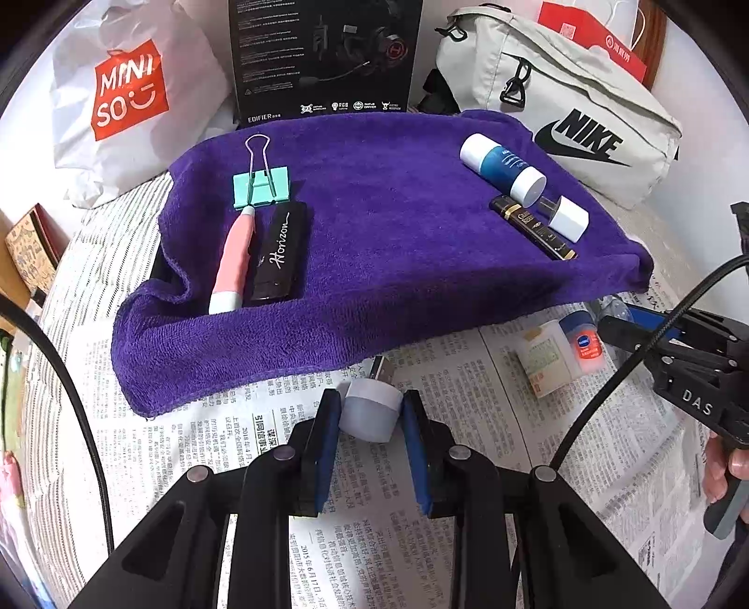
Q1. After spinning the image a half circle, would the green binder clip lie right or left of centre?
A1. right

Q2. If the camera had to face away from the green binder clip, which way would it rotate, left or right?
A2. right

